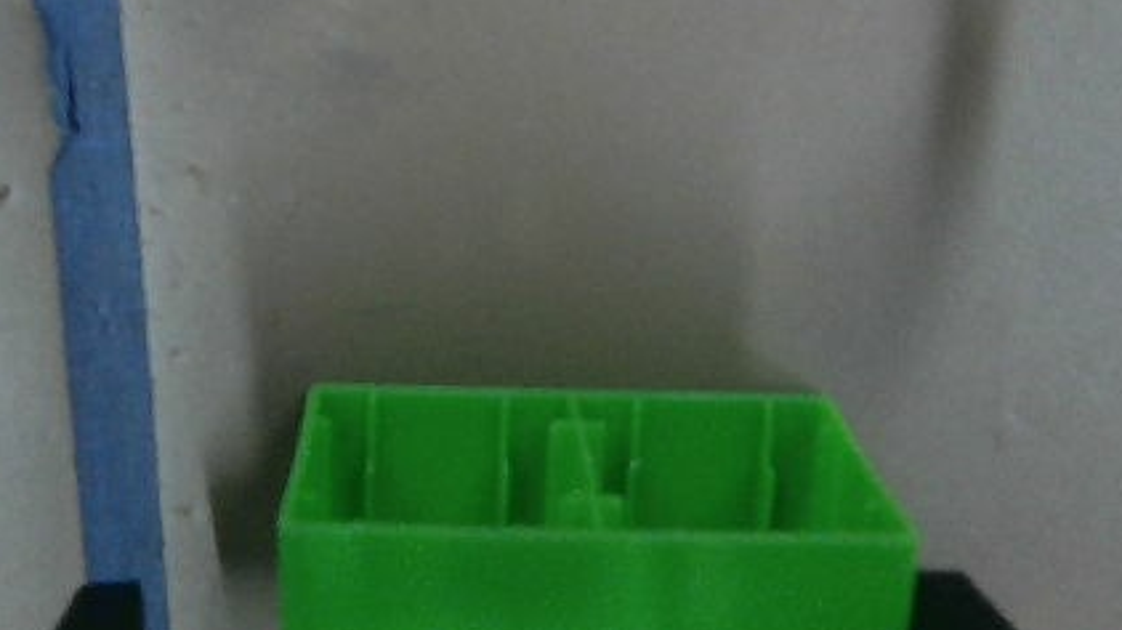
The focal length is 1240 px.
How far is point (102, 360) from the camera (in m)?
0.151
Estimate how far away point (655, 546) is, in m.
0.118
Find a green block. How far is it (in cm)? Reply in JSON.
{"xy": [557, 596], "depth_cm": 12.0}
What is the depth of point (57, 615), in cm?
16.1
